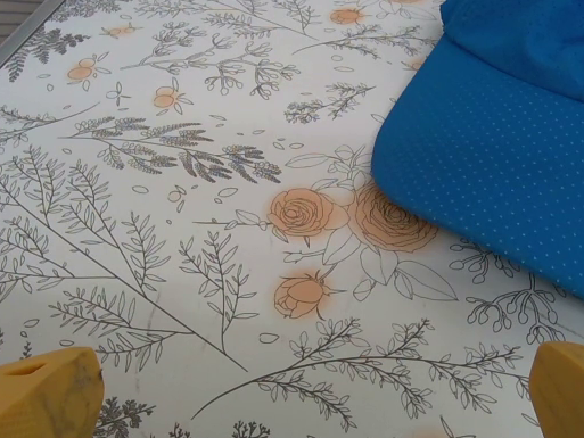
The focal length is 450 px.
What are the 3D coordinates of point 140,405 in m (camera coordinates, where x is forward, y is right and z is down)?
(0.152, -0.050, 0.062)

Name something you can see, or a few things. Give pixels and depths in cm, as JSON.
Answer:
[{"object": "cap", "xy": [539, 121], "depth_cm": 17.6}]

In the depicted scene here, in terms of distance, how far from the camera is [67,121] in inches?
9.22

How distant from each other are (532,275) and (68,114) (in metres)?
0.237

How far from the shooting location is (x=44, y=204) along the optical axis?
0.663 ft

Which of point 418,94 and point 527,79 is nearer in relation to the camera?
point 527,79

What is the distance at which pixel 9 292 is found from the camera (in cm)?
17.6

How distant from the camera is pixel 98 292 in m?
0.176

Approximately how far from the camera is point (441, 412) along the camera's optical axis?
0.487ft

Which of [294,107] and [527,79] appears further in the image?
[294,107]

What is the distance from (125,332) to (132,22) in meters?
0.214

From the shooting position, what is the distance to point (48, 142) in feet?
0.738

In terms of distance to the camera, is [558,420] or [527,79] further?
[527,79]

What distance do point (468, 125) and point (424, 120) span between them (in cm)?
2.2

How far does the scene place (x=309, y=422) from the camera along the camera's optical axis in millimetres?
148

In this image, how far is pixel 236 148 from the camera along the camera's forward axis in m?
0.221

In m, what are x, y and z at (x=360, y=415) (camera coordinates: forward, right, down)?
(0.149, 0.022, 0.065)

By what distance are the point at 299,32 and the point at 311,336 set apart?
0.199 meters
